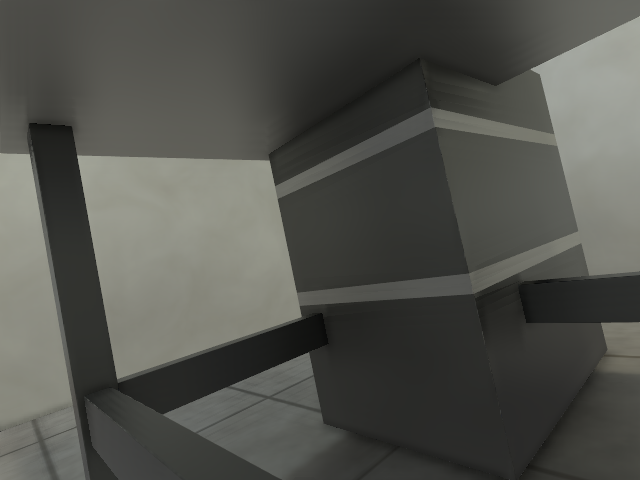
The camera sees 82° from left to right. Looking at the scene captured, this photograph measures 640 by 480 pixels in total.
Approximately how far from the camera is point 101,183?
1.976m

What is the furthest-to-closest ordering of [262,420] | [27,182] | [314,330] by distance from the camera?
[27,182]
[262,420]
[314,330]

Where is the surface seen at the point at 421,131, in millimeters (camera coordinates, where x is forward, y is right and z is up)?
(675, 185, 198)

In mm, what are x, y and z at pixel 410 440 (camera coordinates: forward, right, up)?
(781, 191, -423)

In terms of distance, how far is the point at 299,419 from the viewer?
105.6cm

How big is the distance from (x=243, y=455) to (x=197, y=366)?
35.0cm

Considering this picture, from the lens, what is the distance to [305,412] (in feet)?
3.596

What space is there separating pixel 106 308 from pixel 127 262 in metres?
0.256

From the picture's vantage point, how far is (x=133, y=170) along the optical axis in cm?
209.4

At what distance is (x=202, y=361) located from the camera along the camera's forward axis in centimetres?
72.7

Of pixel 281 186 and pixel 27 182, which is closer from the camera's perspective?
pixel 281 186

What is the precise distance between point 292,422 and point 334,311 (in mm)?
384

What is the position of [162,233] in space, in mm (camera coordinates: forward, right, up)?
(2137, -909, 38)

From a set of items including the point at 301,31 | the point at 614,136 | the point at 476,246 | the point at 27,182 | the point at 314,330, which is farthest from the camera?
the point at 27,182

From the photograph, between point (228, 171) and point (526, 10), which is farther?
point (228, 171)

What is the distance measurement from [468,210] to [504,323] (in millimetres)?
224

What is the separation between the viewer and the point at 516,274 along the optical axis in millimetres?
767

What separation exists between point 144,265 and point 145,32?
180.6 centimetres

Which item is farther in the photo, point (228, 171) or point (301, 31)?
point (228, 171)

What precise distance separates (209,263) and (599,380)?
1955 millimetres

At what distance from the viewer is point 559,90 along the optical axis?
1730 millimetres

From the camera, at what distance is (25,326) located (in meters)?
1.673

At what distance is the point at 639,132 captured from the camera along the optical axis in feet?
5.057
